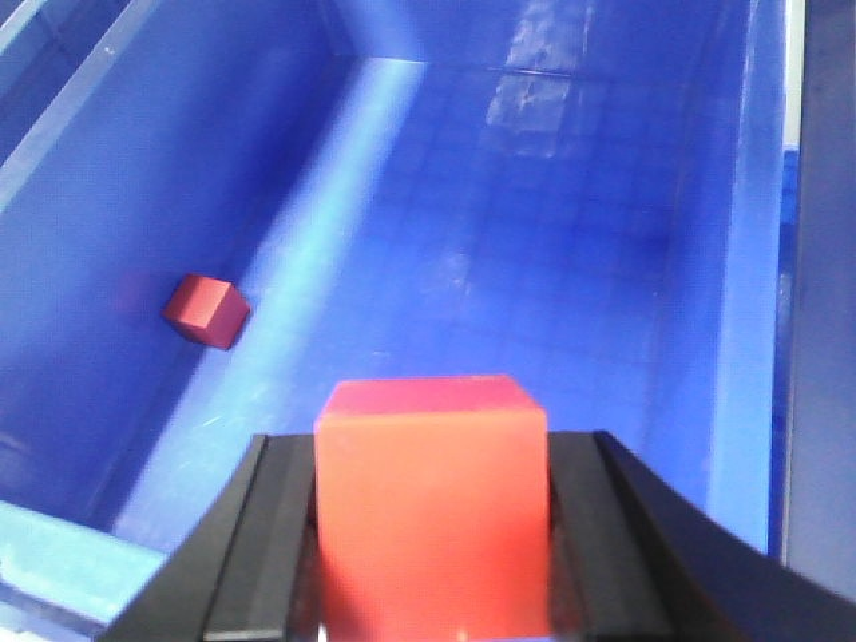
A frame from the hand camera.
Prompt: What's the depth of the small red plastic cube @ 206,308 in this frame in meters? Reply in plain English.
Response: The small red plastic cube @ 206,308 lies at roughly 0.421 m from the camera.

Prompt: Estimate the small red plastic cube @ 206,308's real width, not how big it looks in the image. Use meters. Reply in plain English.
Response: The small red plastic cube @ 206,308 has a width of 0.047 m.

